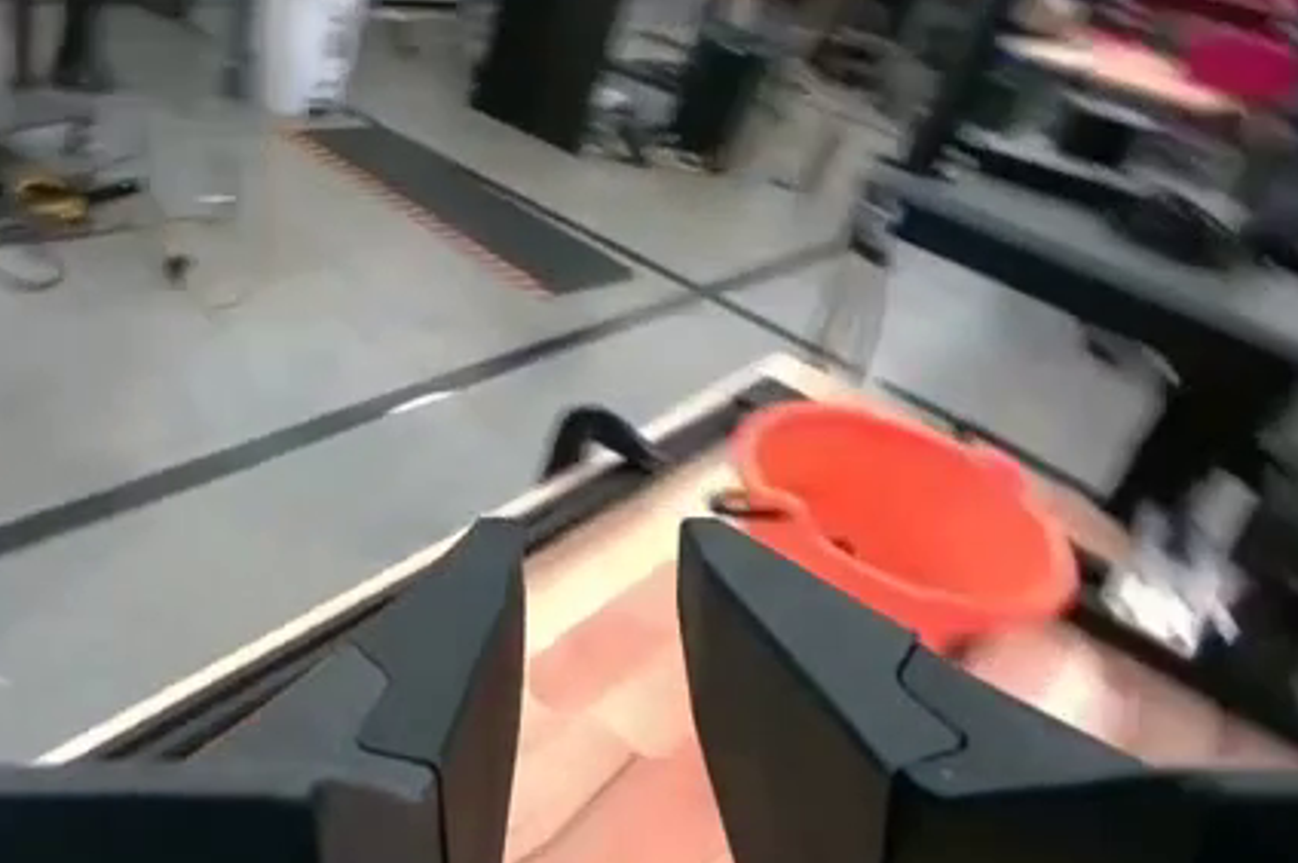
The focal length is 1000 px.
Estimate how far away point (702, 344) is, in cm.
296.5
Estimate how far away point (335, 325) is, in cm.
259.9
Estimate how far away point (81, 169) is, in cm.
305.0
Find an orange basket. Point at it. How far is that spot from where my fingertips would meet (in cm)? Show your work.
Where the fingertips would meet: at (606, 559), depth ≈ 11.0 cm
Orange basket: at (889, 509), depth ≈ 56.4 cm
Ahead = object depth − fingertip depth = 56.4 − 11.0 = 45.4 cm
Right of the fingertips ≈ 20.4 cm
Down from the fingertips ≈ 5.2 cm
Total distance = √(ahead² + right² + down²) = √(45.4² + 20.4² + 5.2²) = 50.0 cm
